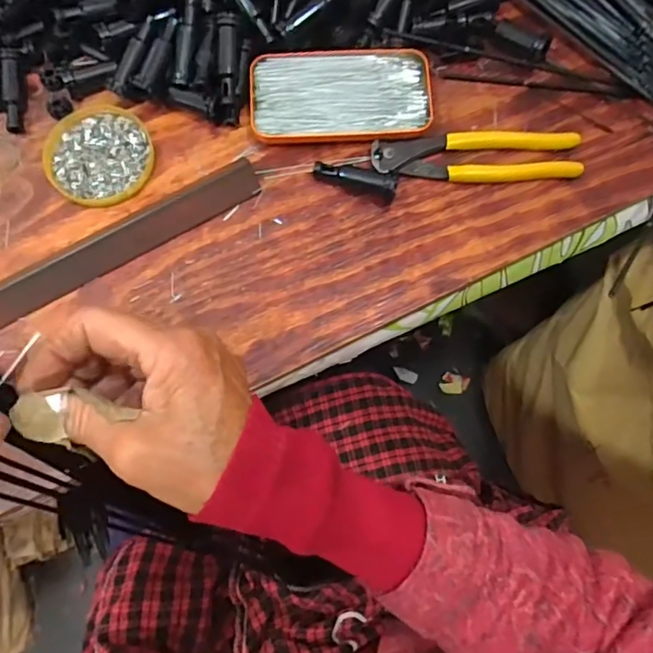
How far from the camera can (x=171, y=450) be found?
9.17 inches

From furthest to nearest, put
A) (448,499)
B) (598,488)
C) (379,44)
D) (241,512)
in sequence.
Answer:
(598,488), (379,44), (448,499), (241,512)

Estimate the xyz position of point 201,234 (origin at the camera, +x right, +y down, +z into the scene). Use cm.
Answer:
(-9.8, -7.2, 43.3)

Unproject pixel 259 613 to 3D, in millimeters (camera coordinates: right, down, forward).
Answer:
(-57, 240, 463)

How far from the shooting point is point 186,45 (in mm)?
441

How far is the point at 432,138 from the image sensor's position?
44.6 cm

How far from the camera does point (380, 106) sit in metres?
0.45

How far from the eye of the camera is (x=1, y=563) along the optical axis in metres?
0.99

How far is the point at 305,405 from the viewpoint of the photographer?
53.8 centimetres

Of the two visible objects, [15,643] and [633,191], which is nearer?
[633,191]

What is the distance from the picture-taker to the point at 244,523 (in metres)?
0.24

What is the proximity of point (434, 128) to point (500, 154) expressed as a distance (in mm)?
59

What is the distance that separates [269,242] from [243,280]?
3.7 cm

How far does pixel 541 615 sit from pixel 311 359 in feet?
0.70

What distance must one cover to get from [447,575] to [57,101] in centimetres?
45.1

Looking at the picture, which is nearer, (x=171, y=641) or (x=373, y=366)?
(x=171, y=641)

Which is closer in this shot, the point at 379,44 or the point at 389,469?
the point at 379,44

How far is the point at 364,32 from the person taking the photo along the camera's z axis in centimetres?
46.0

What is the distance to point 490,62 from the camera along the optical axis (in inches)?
18.71

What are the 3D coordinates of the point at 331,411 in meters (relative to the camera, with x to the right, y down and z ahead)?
(0.005, 0.081, 0.528)

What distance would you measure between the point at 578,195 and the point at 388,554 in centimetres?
33.2

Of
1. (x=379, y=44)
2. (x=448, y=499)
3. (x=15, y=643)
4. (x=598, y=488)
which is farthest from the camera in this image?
(x=15, y=643)

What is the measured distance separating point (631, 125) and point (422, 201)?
19.0cm
